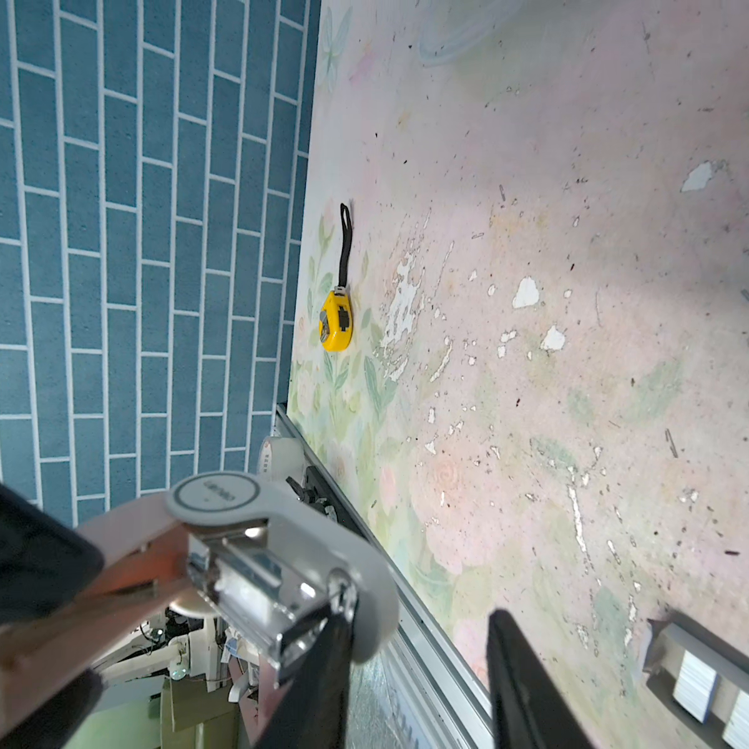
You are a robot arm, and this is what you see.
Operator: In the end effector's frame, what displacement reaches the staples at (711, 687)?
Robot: 12.2 centimeters right, 8.8 centimeters down, 3.8 centimeters forward
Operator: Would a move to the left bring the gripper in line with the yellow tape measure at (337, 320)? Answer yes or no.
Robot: Yes
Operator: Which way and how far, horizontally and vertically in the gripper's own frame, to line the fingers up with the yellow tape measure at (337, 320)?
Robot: 7.6 centimeters left, 5.8 centimeters down
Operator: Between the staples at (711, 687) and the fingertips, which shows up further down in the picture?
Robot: The staples at (711, 687)
